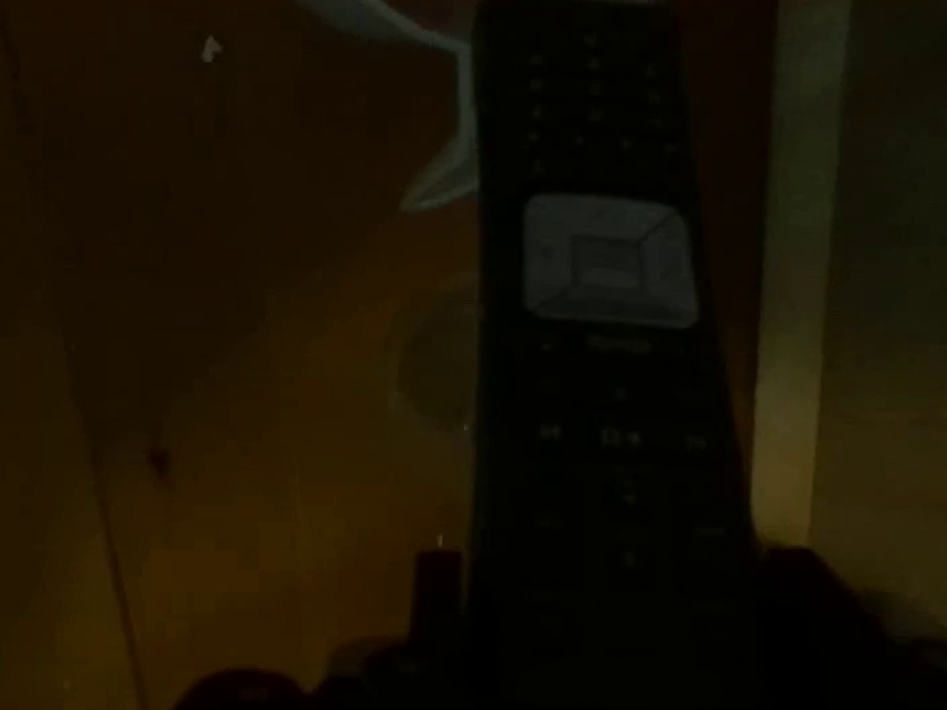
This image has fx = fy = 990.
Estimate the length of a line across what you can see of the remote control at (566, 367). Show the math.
Physical size ≈ 4.3 cm
Edge pixels: (480, 367), (723, 367)
Size in the image = 723 − 480 = 243 px
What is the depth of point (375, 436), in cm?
42.5
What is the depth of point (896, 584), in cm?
43.1
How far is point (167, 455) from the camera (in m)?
0.40
